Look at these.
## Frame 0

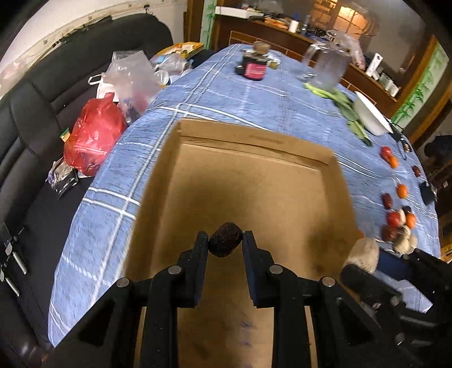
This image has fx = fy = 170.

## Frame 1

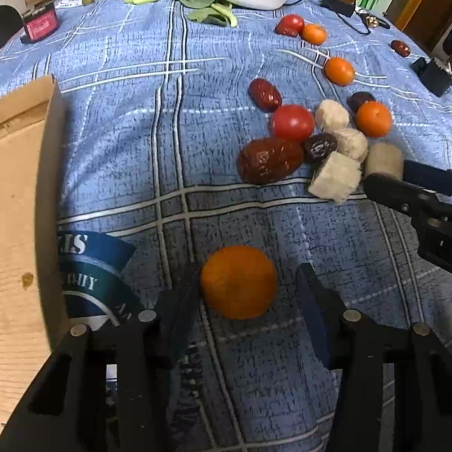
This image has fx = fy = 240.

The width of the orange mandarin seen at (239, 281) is 3.6 cm.
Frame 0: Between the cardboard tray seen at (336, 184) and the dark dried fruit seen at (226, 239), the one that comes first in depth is the dark dried fruit.
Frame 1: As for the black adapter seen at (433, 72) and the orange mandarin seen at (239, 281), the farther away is the black adapter.
